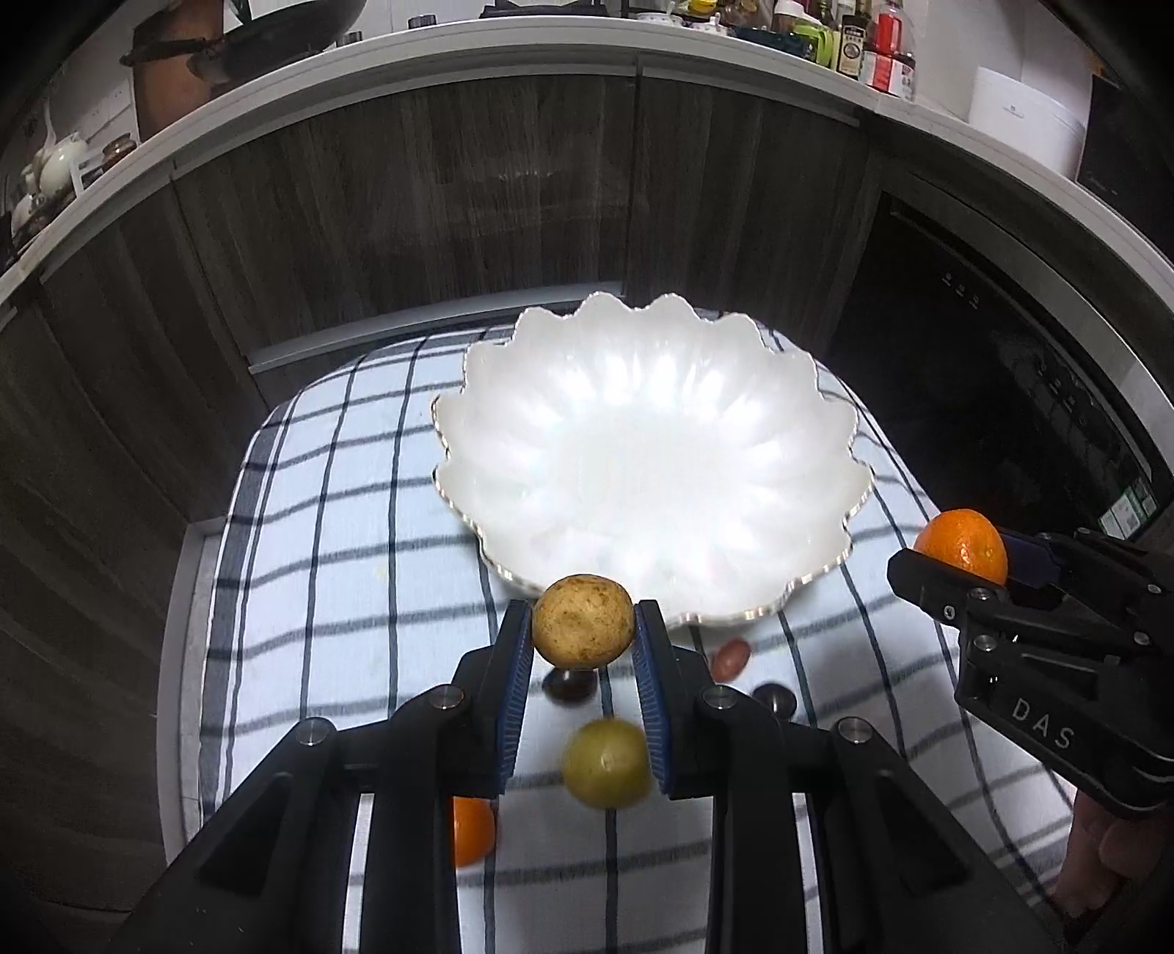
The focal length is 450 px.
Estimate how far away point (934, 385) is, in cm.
50.5
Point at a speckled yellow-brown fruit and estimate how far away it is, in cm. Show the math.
Pixel: (583, 621)
Edge pixels: (531, 624), (633, 621)
Span in the image = sqrt((633 - 531)^2 + (624 - 621)^2) = 102 px
True span: about 2.6 cm
Depth = focal length * true span / span in the image = 450 * 2.6 / 102 = 11.5 cm
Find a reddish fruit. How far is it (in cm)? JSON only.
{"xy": [733, 656], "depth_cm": 23.4}
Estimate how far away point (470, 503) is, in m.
0.252
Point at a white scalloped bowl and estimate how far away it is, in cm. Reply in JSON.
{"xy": [653, 454], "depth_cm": 33.4}
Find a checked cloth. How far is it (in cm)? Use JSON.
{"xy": [329, 513], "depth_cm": 29.9}
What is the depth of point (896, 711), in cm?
21.3
